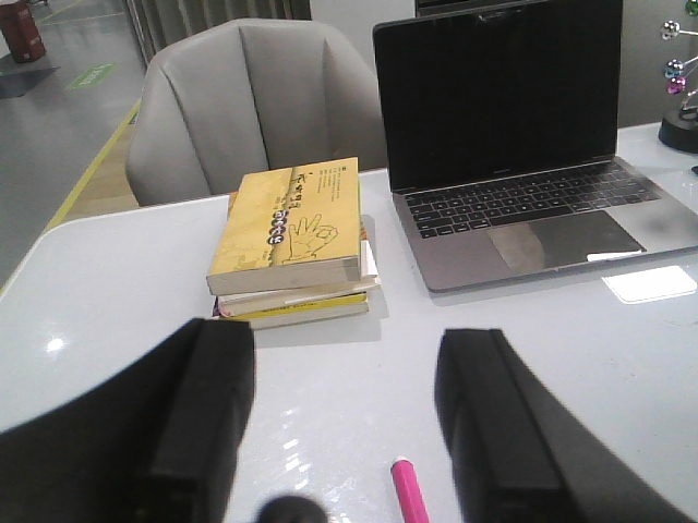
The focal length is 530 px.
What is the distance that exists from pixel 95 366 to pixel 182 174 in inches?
19.88

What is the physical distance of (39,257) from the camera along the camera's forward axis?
2.248ft

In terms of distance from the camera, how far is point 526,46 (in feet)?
2.10

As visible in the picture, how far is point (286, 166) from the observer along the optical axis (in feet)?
3.46

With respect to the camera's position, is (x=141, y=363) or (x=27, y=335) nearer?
(x=141, y=363)

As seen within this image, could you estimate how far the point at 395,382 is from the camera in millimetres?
444

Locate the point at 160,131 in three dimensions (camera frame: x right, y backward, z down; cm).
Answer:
(-32.4, -92.1, -18.2)

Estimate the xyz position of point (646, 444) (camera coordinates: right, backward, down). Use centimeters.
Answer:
(20.4, -37.2, 14.3)

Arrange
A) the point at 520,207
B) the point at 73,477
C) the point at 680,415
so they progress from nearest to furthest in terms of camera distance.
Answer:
the point at 73,477 → the point at 680,415 → the point at 520,207

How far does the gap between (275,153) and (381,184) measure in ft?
1.22

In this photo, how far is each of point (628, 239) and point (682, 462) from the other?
0.25m

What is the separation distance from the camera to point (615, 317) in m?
0.48

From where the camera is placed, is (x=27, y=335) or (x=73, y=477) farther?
(x=27, y=335)

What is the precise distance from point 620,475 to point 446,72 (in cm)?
62.1

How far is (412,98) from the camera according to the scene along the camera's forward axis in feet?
2.14

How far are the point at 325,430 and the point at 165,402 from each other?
0.35 meters

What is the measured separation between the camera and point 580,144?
0.70 meters

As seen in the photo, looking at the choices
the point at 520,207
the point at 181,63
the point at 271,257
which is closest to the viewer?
the point at 271,257

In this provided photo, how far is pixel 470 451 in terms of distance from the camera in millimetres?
86

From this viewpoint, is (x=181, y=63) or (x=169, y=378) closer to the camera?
(x=169, y=378)

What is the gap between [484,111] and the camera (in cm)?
66.7

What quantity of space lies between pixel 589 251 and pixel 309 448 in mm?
339

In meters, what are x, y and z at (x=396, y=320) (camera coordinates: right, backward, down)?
(0.044, -0.507, 0.080)
